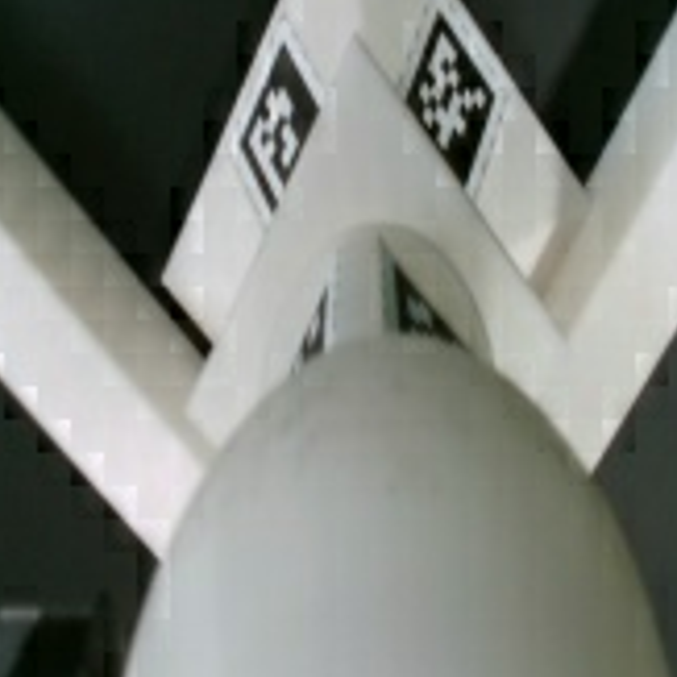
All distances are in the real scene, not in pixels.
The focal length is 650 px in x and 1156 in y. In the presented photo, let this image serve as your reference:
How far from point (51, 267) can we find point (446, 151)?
0.336ft

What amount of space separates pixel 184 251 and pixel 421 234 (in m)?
0.089

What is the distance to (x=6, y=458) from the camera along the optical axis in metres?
0.211

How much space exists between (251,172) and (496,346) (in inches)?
2.94

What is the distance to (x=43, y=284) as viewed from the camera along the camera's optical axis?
170 millimetres

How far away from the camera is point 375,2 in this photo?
0.529ft

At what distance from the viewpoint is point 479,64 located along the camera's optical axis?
0.556ft

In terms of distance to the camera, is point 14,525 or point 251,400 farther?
point 14,525

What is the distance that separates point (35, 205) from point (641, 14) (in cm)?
16.7

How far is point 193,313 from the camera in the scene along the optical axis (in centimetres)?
18.7

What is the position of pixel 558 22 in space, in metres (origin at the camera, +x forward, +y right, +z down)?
(0.177, 0.061, -0.049)

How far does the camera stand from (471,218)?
12.5cm

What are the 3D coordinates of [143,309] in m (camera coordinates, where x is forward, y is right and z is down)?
(0.193, -0.056, -0.005)

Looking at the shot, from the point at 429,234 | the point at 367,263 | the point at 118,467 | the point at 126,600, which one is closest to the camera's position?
the point at 367,263

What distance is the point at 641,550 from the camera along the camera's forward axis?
21.2 centimetres

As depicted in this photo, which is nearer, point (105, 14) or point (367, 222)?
point (367, 222)

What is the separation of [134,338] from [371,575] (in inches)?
5.65

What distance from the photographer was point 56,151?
0.190m

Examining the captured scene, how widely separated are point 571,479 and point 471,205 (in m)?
0.068

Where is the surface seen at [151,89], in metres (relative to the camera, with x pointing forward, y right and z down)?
(0.186, -0.052, -0.039)

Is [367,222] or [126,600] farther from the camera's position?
[126,600]

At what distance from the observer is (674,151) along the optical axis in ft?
0.503

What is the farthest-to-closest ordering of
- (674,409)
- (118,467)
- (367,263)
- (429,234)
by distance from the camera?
(674,409) > (118,467) > (429,234) > (367,263)
